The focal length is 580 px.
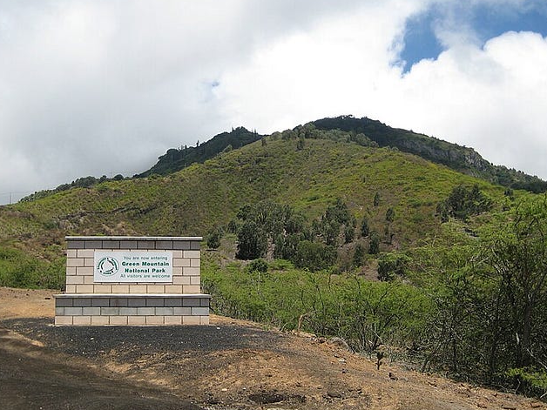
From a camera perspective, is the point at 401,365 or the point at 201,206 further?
the point at 201,206

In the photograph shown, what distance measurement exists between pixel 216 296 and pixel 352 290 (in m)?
6.92

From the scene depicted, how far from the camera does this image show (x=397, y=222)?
58.4m

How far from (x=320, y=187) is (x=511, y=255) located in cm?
6621

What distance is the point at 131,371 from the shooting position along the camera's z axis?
9277 mm

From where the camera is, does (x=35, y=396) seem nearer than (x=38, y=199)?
Yes

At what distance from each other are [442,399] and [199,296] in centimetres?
689

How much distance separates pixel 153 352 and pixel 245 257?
41421mm

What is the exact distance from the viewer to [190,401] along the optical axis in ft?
24.7

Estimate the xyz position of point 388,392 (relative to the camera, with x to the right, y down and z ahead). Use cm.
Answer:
(158, 257, 798)

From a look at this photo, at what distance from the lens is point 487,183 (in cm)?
7179

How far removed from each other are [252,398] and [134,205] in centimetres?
6804

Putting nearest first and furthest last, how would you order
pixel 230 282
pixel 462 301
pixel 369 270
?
pixel 462 301 < pixel 230 282 < pixel 369 270

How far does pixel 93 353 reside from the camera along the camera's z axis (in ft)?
34.3

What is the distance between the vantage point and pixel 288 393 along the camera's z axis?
787 centimetres

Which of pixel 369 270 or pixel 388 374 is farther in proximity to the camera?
pixel 369 270

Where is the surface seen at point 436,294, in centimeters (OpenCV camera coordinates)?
(318, 175, 1145)

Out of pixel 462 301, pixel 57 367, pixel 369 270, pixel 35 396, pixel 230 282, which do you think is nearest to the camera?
pixel 35 396

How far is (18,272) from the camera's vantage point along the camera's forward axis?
2762 centimetres

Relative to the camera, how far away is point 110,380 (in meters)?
8.65

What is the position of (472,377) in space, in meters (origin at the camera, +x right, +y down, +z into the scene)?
(3.73, 3.24, 11.00)

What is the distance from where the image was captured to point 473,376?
11043mm

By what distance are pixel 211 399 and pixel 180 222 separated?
212ft
